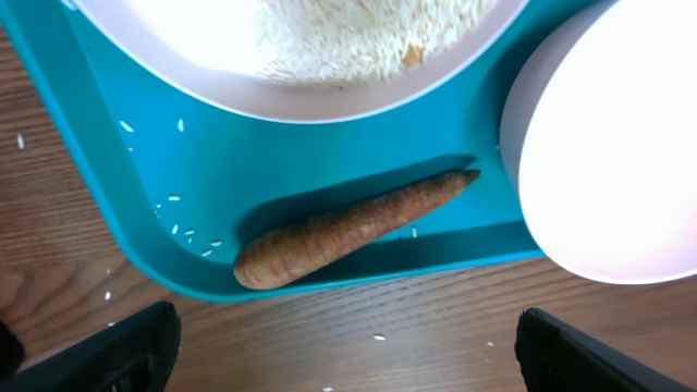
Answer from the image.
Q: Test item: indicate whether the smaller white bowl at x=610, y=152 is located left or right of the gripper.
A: right
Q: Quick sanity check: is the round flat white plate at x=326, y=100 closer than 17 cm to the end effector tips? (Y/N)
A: Y
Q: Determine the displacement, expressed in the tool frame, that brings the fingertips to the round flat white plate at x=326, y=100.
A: 0.9 cm to the left, then 4.4 cm up, then 7.8 cm forward
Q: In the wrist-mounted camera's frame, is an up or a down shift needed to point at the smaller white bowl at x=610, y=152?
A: up
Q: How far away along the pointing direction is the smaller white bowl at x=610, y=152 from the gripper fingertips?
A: 7.9 cm
